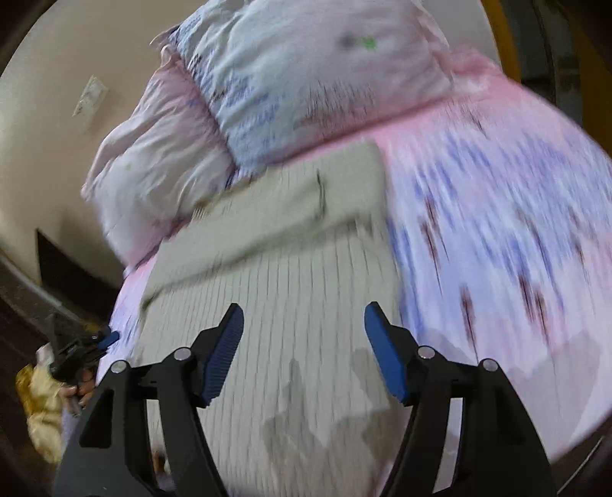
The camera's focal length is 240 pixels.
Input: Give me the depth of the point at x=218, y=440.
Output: 6.2 in
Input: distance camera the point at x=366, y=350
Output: 5.9 in
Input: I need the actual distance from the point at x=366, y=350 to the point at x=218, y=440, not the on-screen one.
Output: 6.6 in
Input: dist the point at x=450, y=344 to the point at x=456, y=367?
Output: 2.7 in
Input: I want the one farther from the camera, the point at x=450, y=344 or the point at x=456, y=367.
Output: the point at x=450, y=344
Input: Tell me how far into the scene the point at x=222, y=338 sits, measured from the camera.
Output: 3.4 in
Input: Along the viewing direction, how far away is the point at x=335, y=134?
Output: 13.1 in
